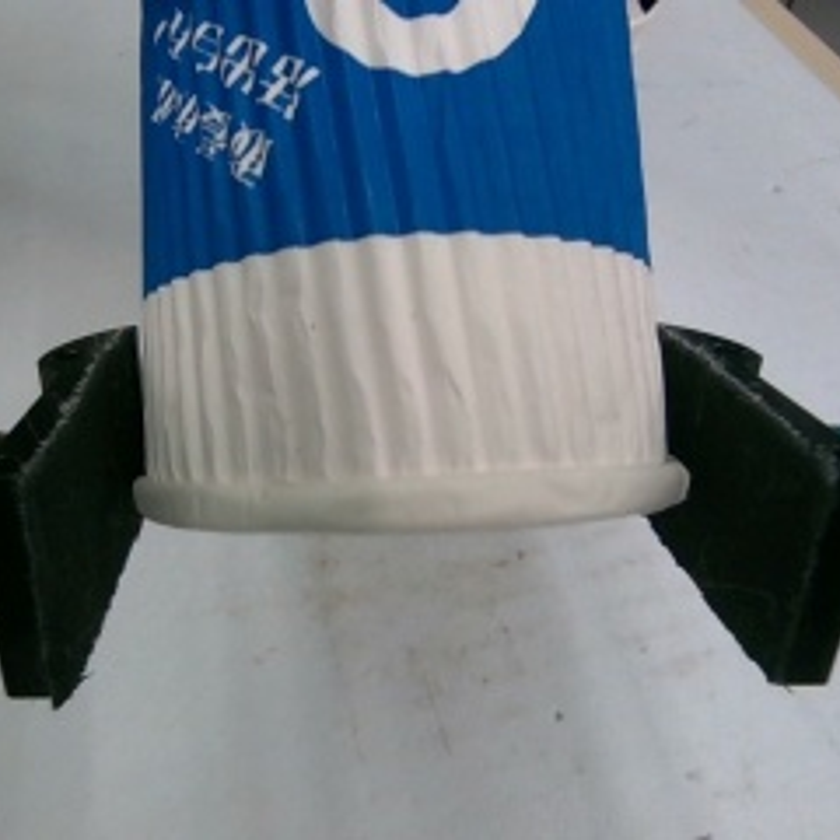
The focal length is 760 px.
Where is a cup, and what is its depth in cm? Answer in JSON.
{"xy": [404, 383], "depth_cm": 7.7}
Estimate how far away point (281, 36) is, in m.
0.080
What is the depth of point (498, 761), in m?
0.199
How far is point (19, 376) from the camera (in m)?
0.253
